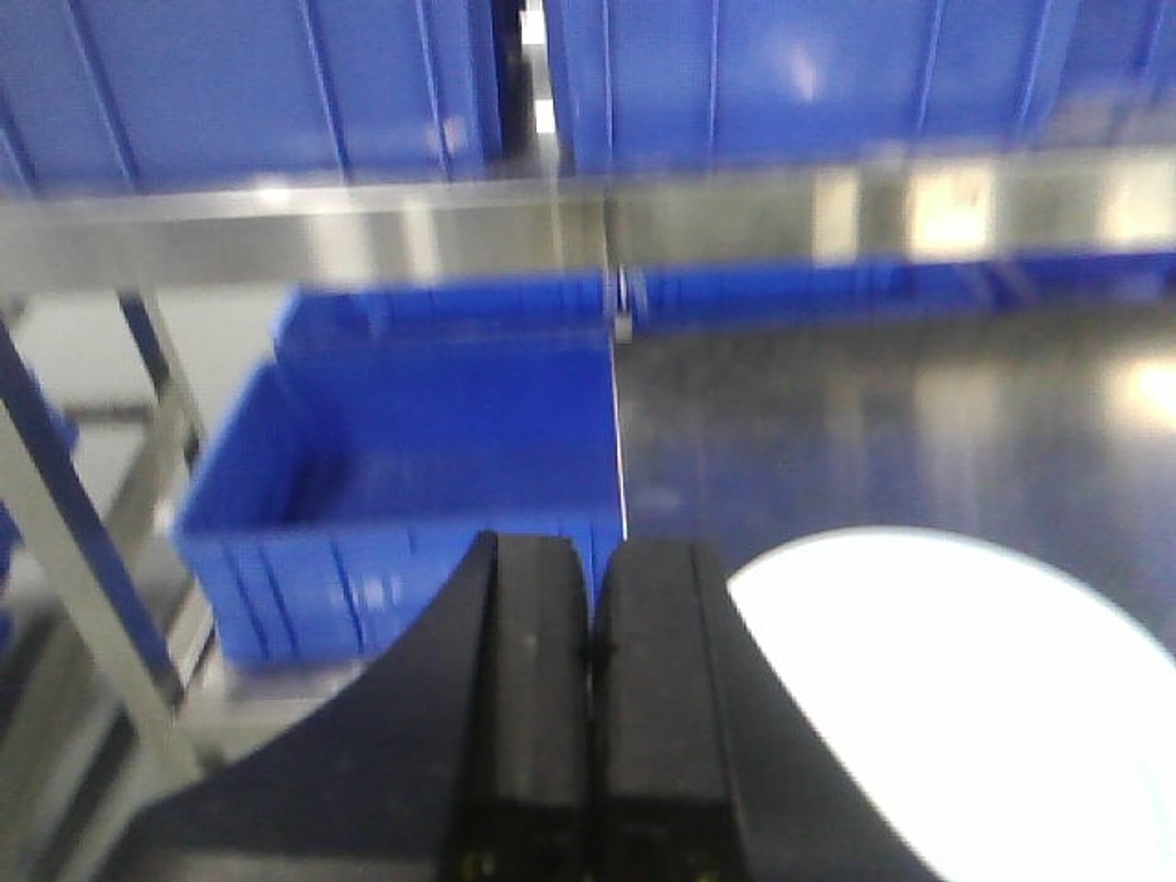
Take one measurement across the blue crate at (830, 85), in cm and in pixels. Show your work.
Real size ≈ 31.5 cm
Edges: (554, 85), (1059, 85)
Apparent size = 1059 - 554 = 505 px
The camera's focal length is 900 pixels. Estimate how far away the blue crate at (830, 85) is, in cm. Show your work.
Distance from the camera = focal length × real size / apparent size = 900 × 31.5 / 505 = 56.1 cm
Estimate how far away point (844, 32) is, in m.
0.547
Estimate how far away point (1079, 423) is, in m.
0.481
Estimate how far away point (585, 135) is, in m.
0.578
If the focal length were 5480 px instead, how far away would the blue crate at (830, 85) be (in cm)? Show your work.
Distance from the camera = focal length × real size / apparent size = 5480 × 31.5 / 505 = 341.8 cm
